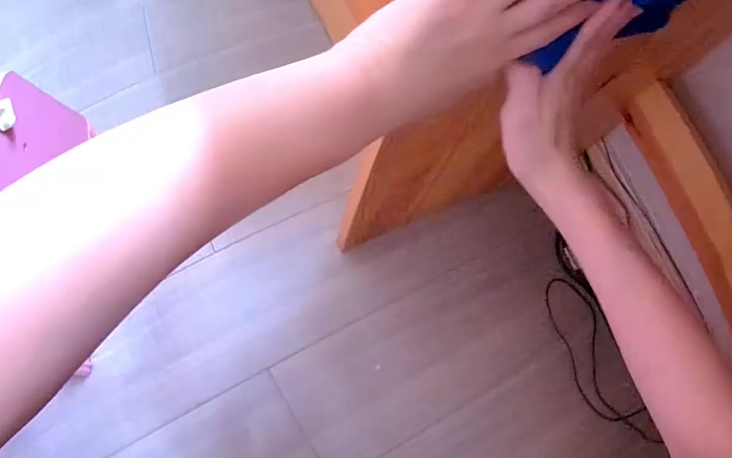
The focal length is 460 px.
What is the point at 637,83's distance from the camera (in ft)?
1.555

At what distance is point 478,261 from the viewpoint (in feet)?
2.101

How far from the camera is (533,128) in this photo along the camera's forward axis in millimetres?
267

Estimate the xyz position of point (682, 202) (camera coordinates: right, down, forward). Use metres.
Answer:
(0.406, -0.044, 0.499)

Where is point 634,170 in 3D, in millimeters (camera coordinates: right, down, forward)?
(430, -106, 659)

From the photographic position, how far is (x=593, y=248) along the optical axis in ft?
0.887

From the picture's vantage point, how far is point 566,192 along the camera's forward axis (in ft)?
0.915

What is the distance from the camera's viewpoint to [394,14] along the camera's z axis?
7.50 inches

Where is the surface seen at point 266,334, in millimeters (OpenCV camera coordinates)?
(-130, 128, 567)

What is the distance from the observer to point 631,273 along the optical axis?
252 millimetres

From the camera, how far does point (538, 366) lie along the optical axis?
0.602 meters

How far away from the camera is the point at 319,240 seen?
62.4 cm
